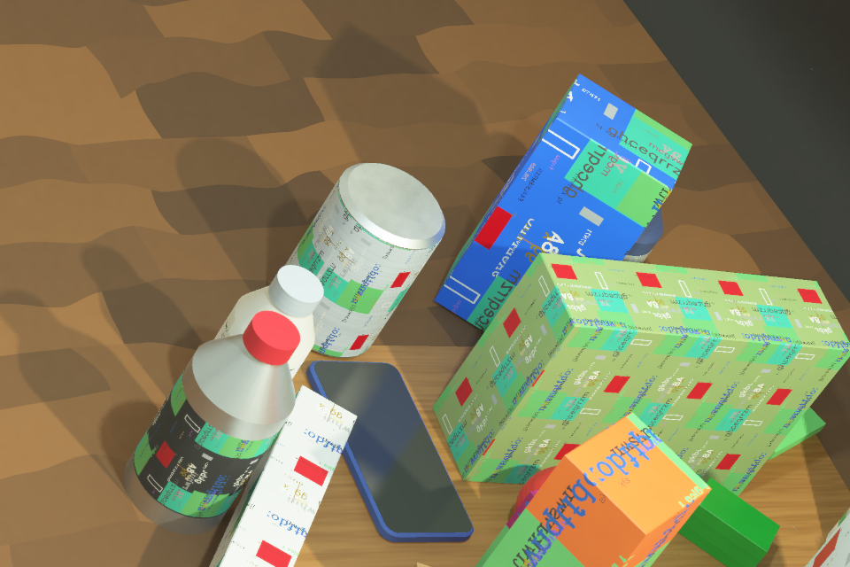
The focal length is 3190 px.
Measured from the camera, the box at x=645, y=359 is 2.0 m away.
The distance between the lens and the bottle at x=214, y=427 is 1.8 m.
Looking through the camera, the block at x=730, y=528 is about 2.1 m away.
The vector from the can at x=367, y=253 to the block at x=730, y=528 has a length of 0.3 m.
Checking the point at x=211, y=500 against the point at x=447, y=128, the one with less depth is the point at x=211, y=500.
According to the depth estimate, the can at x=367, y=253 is 2.0 m from the camera.
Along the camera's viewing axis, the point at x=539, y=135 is 2.1 m out.
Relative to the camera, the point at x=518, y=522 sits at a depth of 1.8 m.
